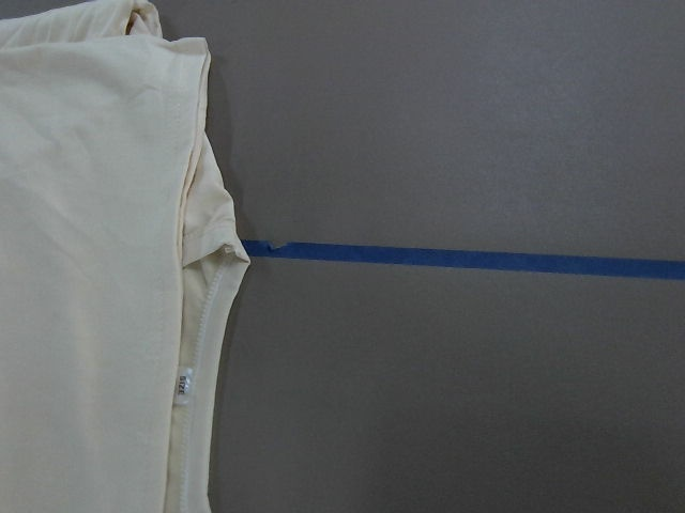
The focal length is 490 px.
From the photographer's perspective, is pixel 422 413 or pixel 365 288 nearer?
pixel 422 413

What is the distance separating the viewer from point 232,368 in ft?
0.902

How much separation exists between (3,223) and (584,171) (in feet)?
1.166

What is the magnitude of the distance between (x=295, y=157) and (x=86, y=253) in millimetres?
141

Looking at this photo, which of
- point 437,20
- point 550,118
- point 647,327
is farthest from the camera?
point 437,20

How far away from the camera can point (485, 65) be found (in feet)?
1.017

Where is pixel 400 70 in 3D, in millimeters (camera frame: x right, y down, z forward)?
(37, -119, 318)

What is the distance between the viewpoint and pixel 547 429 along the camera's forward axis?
9.51 inches

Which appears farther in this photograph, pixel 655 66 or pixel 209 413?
pixel 655 66

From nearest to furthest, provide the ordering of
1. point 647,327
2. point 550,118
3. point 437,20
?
point 647,327
point 550,118
point 437,20

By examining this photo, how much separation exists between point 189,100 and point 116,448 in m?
0.216

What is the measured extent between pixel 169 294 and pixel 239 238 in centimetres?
5.1

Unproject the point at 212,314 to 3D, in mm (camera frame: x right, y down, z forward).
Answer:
(-75, 34, 283)

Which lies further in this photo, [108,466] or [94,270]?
[94,270]

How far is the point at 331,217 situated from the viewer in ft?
0.964

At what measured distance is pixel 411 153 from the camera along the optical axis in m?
0.299

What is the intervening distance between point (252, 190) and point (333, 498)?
18.1 centimetres

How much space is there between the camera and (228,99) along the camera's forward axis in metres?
0.333

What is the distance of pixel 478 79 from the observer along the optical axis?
30.8 centimetres

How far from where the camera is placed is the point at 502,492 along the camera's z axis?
0.236m

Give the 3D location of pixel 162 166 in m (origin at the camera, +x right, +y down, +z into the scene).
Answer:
(-0.115, -0.056, 0.314)

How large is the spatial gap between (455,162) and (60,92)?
0.929 ft

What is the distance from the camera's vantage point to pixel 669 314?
24.9 centimetres
